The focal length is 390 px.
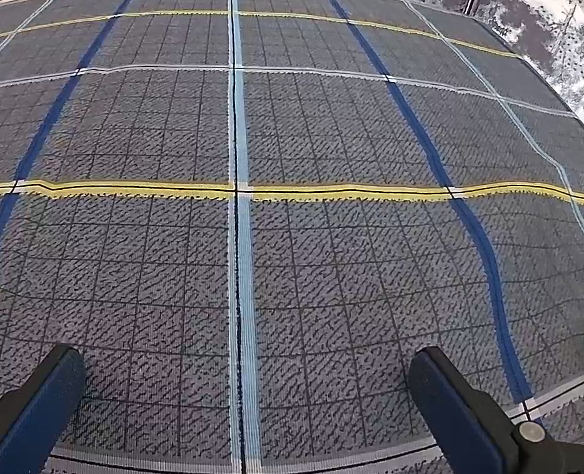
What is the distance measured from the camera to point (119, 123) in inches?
6.97

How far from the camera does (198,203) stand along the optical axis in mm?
152

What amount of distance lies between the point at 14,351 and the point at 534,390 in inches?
7.54

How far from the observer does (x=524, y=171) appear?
205 millimetres

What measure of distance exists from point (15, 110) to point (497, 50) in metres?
0.451

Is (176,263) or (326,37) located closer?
(176,263)

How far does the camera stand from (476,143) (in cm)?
21.3

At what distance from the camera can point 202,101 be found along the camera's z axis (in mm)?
197

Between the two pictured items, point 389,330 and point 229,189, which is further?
point 229,189

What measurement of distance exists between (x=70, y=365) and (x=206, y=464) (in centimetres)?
4.8

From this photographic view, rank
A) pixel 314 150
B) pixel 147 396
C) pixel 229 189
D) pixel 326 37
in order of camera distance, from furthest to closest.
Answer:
pixel 326 37 → pixel 314 150 → pixel 229 189 → pixel 147 396

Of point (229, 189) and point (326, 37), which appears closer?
point (229, 189)

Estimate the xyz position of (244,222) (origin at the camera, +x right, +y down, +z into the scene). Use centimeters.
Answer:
(-1.8, -0.6, 14.9)

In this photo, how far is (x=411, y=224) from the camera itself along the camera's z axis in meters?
0.162

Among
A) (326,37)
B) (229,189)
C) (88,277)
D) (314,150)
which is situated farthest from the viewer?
(326,37)

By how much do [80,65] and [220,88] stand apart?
10.4 cm

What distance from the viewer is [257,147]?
0.178m

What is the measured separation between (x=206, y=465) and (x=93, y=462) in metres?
0.034

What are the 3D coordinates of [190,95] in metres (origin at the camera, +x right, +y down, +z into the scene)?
(-0.055, -0.080, 0.200)

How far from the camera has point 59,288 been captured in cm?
11.8

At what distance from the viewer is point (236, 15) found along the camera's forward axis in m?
0.283

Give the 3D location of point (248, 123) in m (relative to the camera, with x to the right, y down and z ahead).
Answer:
(-0.021, -0.057, 0.189)

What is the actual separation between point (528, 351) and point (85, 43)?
1.093 ft
